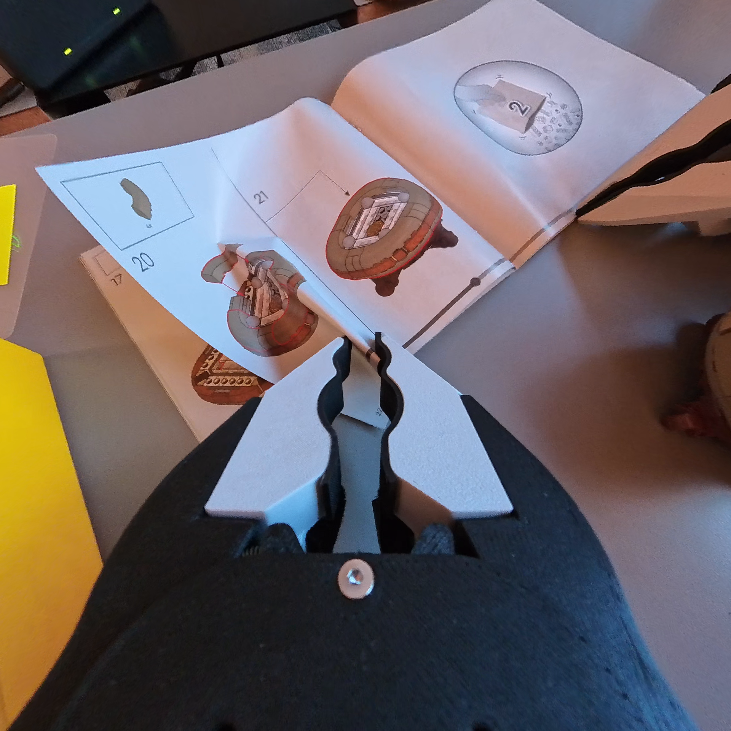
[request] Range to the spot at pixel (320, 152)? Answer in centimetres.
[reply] Estimated at 19 cm.
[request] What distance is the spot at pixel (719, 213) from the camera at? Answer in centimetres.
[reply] About 14 cm.
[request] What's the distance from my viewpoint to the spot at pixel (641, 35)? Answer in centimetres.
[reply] It's roughly 23 cm from the lens.
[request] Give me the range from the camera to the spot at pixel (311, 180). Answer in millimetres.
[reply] I'd say 190 mm.
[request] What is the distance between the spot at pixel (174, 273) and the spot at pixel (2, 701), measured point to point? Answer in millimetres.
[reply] Looks like 154 mm.
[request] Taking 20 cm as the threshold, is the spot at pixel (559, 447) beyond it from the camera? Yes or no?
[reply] no
